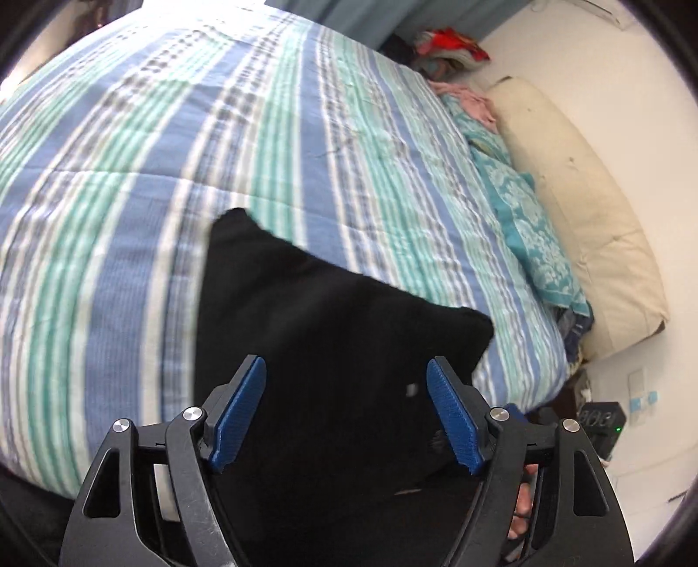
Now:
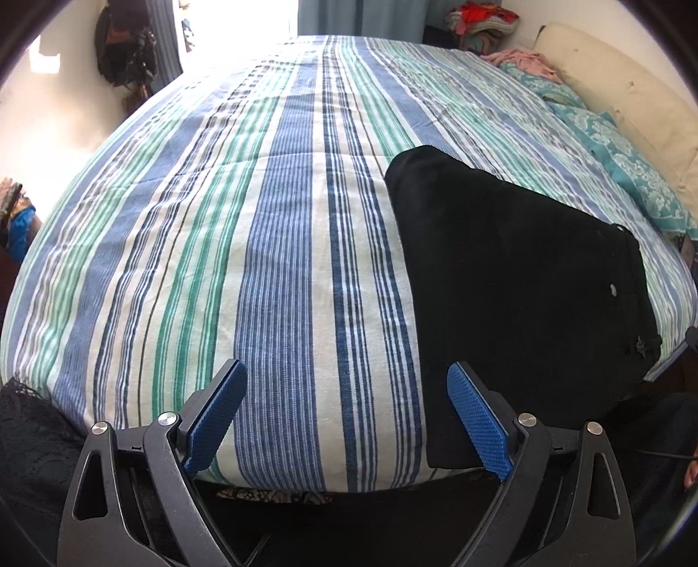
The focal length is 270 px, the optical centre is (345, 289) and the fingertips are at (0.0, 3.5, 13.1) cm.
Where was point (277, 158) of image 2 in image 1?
[144, 179]
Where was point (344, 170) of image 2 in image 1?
[200, 214]
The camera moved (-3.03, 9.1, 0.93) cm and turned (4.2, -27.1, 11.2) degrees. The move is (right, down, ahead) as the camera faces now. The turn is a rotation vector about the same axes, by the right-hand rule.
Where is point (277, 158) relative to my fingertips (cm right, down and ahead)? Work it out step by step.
Match in image 1: (144, 179)
Lens distortion: large, but it has little effect on this depth
Corrected for the turn = (144, 179) rotated by (-4.2, 27.1, -11.2) degrees = (290, 242)
Parallax in y = 242 - 158 = 84 px
Pixels from centre = 242 - 289 = -47 px
Depth = (focal length × move down - pixels from centre × move ahead) / parallax = (270 × 9.1 - (-47) × 0.93) / 84 = (2457 - (-43.71)) / 84 = 2500.71 / 84 = 29.8 cm
Right of the camera ≈ -8.5 cm
Down from the camera ≈ -16.0 cm
Offset = (right, down, depth) - fingertips = (-8.5, -16.0, 29.8) - (0.0, 3.5, 13.1) = (-8.5, -19.5, 16.7) cm
Between the fingers? no
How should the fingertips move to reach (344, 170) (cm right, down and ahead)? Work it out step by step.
Match in image 1: (200, 214)
Lens distortion: large, but it has little effect on this depth
Corrected for the turn = (200, 214) rotated by (-4.2, 27.1, -11.2) degrees = (332, 257)
Parallax in y = 257 - 170 = 87 px
Pixels from centre = 257 - 289 = -32 px
Depth = (focal length × move down - pixels from centre × move ahead) / parallax = (270 × 9.1 - (-32) × 0.93) / 87 = (2457 - (-29.76)) / 87 = 2486.76 / 87 = 28.6 cm
Right of the camera ≈ -0.2 cm
Down from the camera ≈ -13.4 cm
Offset = (right, down, depth) - fingertips = (-0.2, -13.4, 28.6) - (0.0, 3.5, 13.1) = (-0.2, -16.9, 15.5) cm
Between the fingers? no
